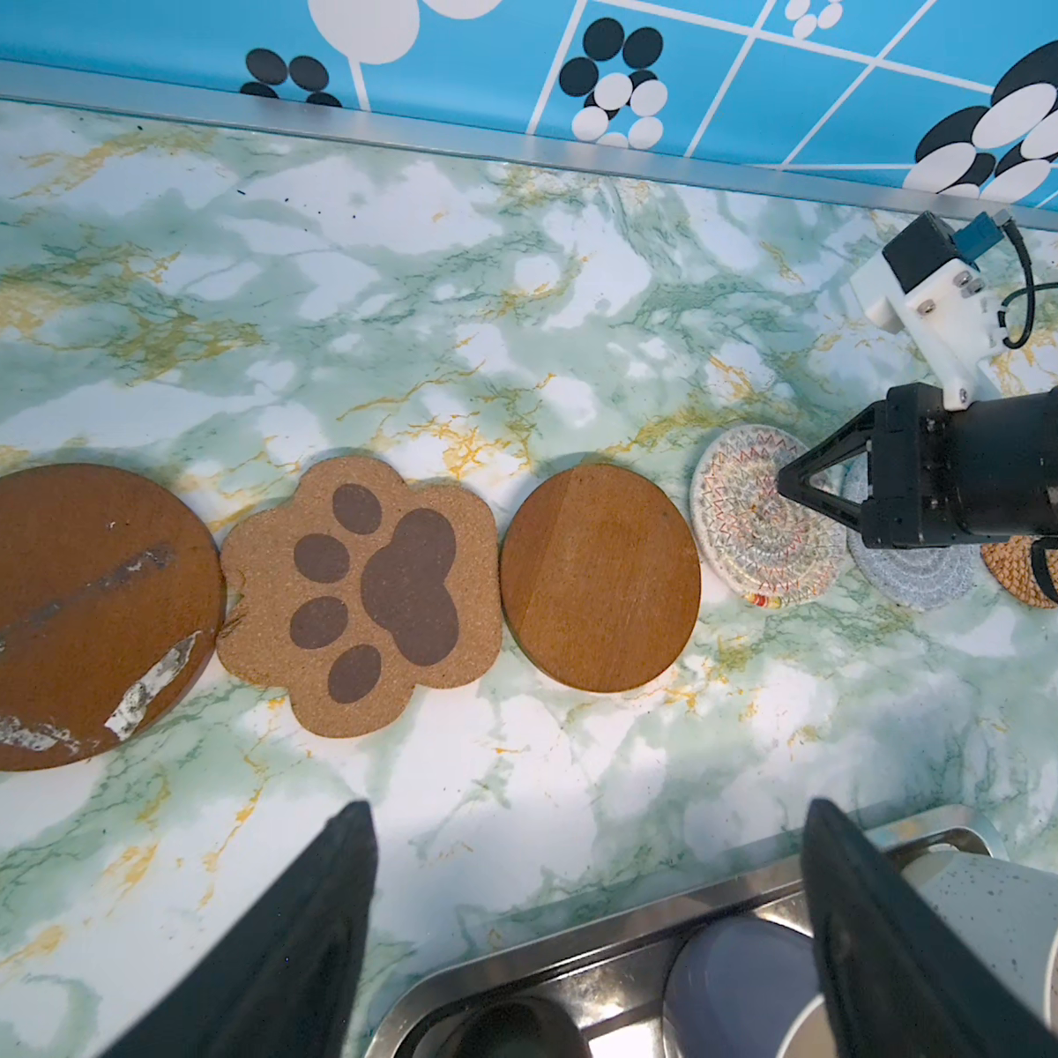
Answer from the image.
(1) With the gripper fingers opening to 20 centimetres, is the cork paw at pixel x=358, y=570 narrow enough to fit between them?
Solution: yes
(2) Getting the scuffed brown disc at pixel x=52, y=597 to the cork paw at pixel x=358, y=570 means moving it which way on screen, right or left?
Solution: right
